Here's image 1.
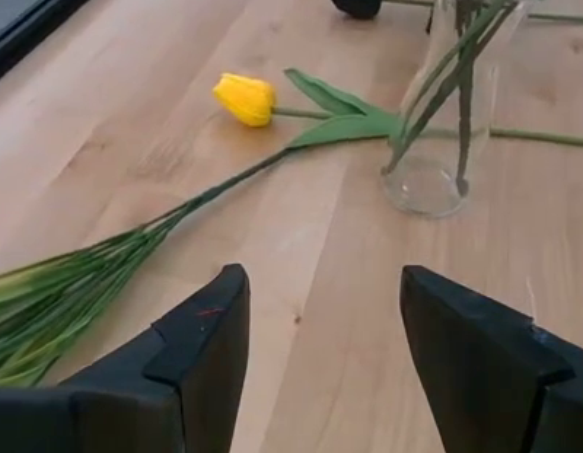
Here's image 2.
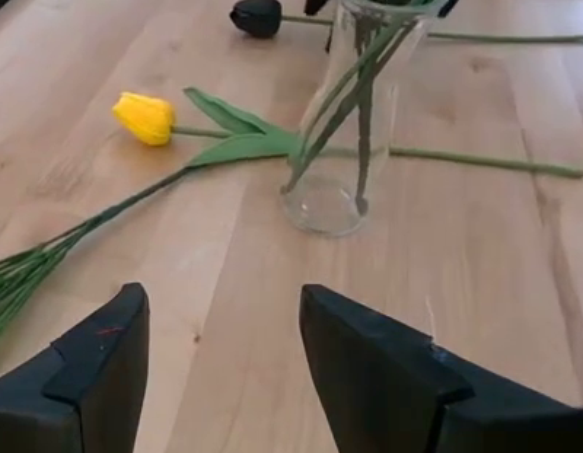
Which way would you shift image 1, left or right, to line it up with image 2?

left

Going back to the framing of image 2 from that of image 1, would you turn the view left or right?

right

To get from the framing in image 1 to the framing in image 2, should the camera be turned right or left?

right

